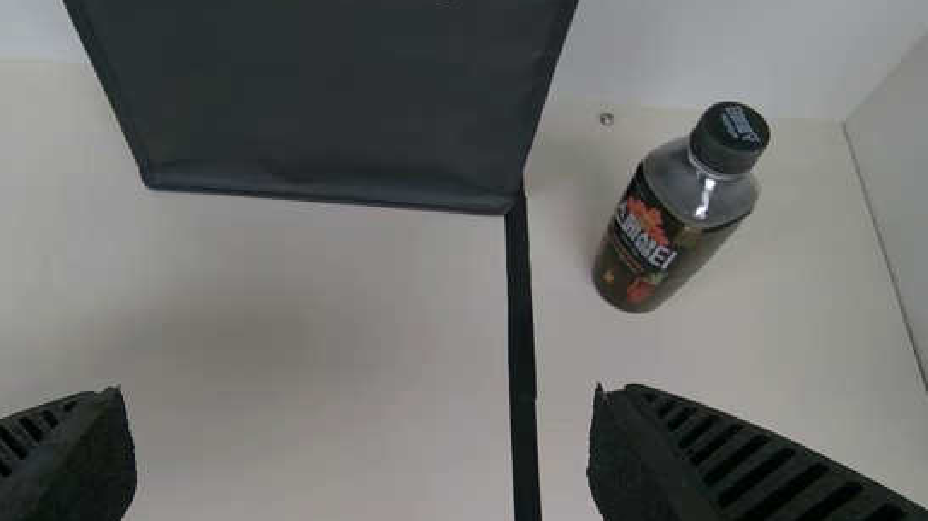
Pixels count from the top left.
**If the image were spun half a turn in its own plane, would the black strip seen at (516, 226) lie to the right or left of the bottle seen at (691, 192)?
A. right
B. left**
A. right

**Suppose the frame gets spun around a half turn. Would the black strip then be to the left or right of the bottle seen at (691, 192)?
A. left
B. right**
B. right

